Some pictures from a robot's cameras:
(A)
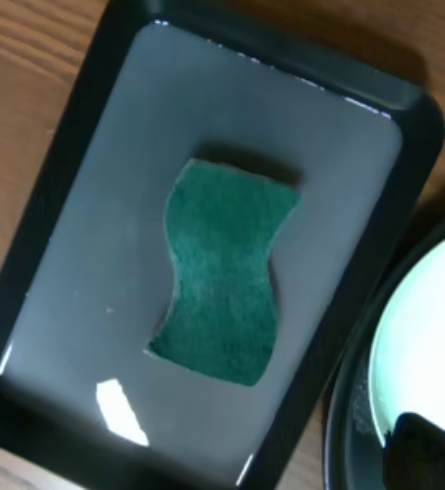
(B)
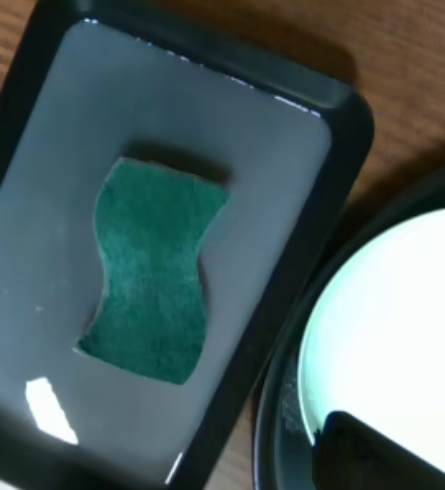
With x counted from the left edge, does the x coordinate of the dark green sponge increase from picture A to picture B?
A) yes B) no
B
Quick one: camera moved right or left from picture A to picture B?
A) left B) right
B
